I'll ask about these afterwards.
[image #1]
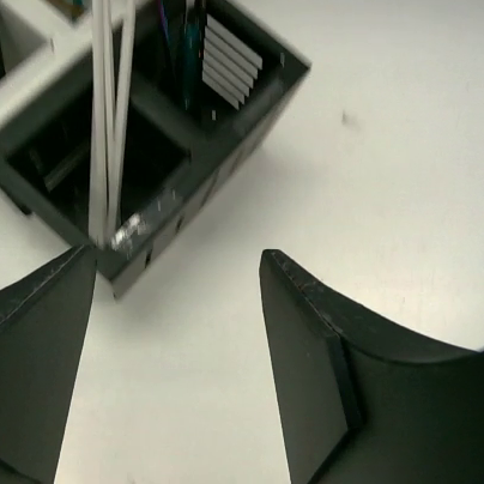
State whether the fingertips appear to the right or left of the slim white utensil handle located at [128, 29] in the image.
right

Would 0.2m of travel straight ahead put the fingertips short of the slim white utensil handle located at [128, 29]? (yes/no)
no

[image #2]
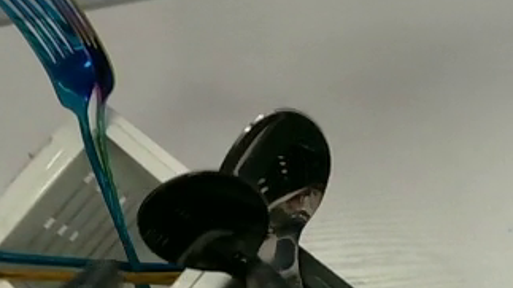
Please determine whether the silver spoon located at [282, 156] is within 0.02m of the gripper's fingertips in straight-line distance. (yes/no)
no

